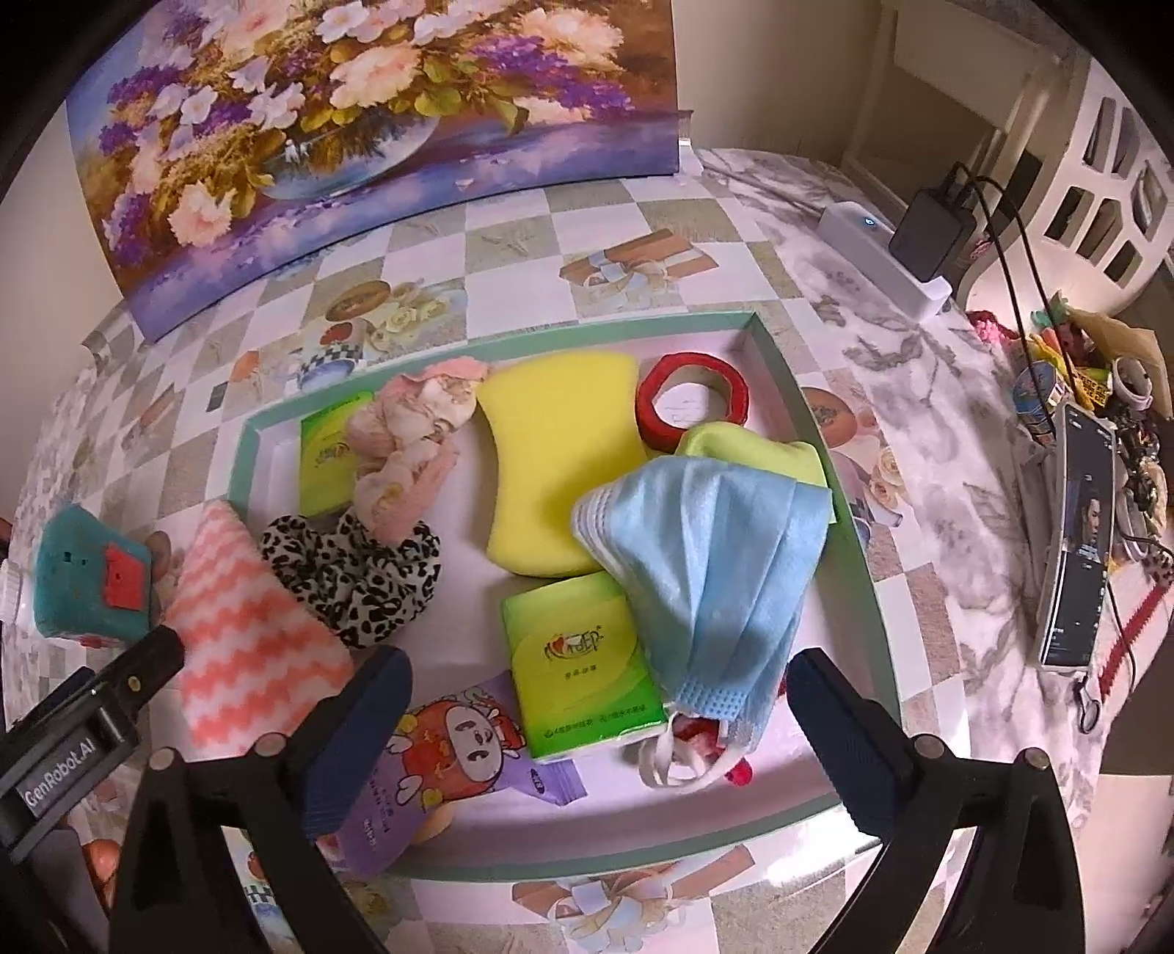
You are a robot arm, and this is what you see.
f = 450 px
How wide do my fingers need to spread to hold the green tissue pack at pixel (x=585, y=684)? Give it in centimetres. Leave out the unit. 4.5
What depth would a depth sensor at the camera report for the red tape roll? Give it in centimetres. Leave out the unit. 21.3
